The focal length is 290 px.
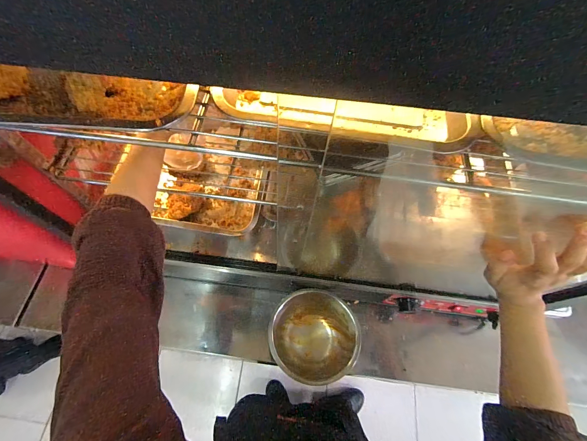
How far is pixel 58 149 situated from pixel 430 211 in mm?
654

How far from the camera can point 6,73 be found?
0.910 feet

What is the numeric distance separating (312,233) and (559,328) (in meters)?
0.625

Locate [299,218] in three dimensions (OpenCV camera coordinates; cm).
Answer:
(1.0, -0.2, 60.3)

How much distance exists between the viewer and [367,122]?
29.7 centimetres

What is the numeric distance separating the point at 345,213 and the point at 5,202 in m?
0.544

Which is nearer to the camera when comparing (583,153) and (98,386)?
(98,386)

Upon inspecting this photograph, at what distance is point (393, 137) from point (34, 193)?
21.00 inches

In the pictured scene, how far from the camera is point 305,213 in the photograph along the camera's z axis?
60.0 cm

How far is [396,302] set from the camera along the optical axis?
593mm

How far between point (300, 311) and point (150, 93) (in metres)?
0.494

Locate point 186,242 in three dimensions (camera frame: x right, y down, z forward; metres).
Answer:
(-0.211, 0.045, 0.549)

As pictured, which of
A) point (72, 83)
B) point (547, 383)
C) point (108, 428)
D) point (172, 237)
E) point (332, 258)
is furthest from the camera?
point (332, 258)

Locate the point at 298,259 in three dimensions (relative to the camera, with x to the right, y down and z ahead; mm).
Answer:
(8, 85, 615)

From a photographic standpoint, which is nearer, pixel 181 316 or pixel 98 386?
pixel 98 386

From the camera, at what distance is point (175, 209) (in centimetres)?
53.2

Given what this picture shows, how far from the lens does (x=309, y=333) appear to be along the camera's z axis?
0.607 m

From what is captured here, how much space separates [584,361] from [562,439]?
0.484 metres

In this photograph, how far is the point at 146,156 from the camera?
0.351 meters

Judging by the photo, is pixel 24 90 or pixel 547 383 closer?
pixel 24 90

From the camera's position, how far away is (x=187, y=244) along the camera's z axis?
549 mm

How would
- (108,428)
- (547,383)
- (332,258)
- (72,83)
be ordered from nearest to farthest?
(108,428) < (72,83) < (547,383) < (332,258)

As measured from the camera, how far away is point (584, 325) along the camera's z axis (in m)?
0.665
